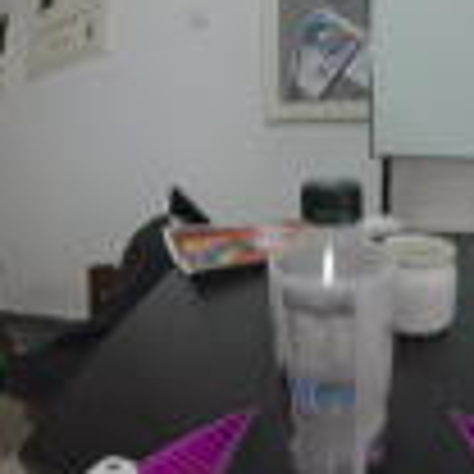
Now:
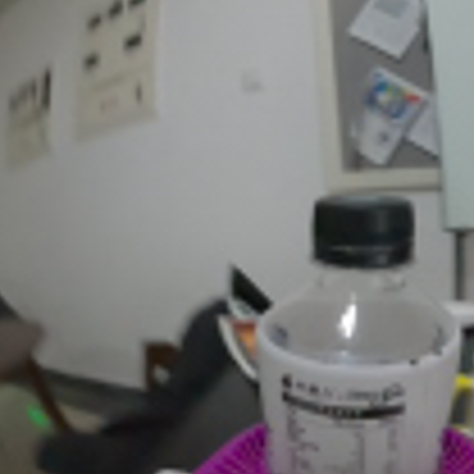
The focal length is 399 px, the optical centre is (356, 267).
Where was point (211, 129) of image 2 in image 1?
[157, 64]
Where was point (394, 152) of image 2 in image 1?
[329, 86]
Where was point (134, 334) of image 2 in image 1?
[81, 263]
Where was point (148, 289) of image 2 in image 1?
[91, 221]
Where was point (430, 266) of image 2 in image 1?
hidden
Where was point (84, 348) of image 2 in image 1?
[30, 286]
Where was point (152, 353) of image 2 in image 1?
[96, 276]
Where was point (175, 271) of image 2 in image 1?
[117, 201]
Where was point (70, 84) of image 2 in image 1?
[25, 26]
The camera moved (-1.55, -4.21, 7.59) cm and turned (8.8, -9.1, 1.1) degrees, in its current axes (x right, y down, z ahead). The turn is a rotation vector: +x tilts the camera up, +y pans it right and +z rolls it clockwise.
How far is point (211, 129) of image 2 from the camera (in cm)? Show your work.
Match in image 1: (157, 64)
Lens distortion: too large to triangulate
Estimated depth ≈ 139.8 cm
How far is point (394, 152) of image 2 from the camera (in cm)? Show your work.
Match in image 1: (329, 86)
Lens distortion: too large to triangulate
Estimated depth ≈ 130.4 cm
